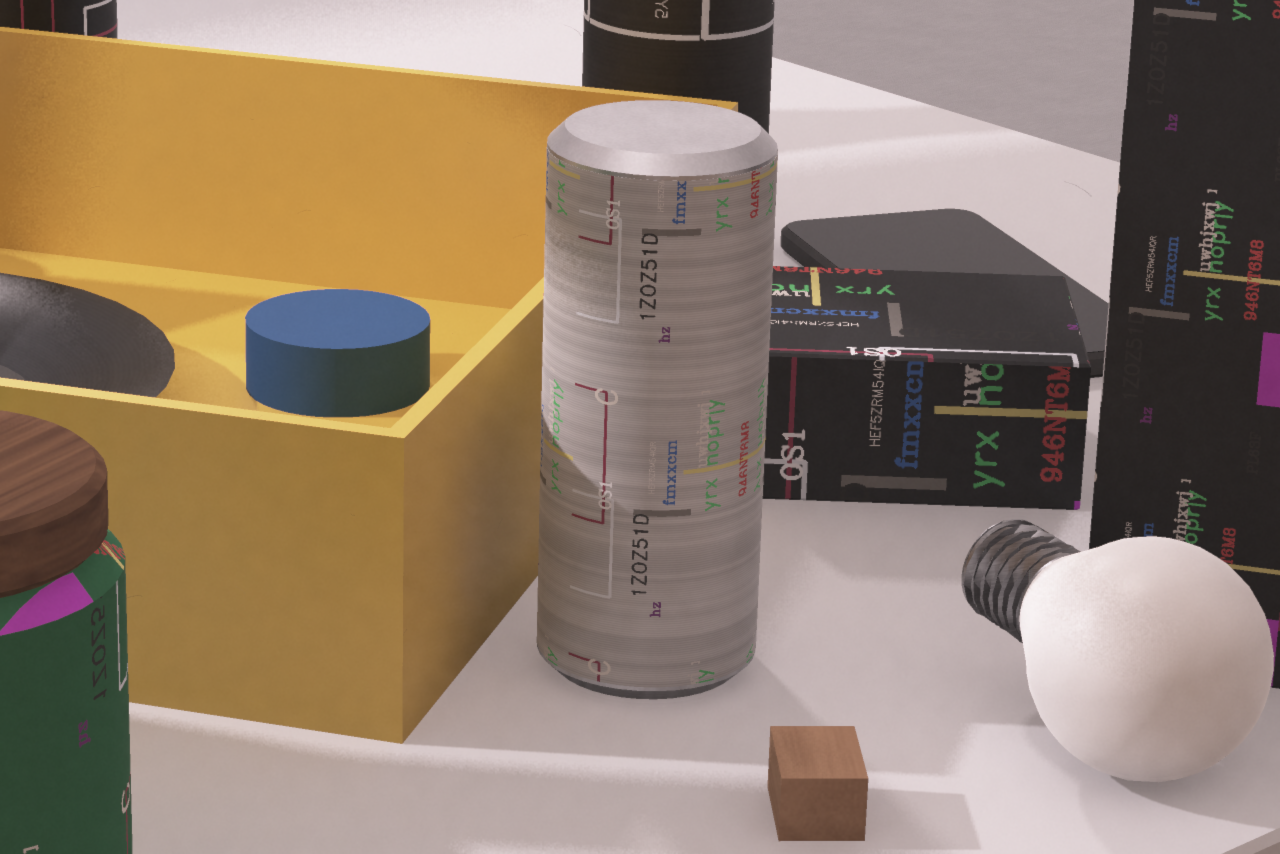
- In this picture, how far from the camera is the block at (817, 783)? Measure in centimetres. Digits only.
= 75
- depth from camera for point (62, 690)
Measure in centimetres. Digits only.
= 64
- Please report the distance between the lens and point (513, 148). Measure in centimetres. Digits only.
= 106
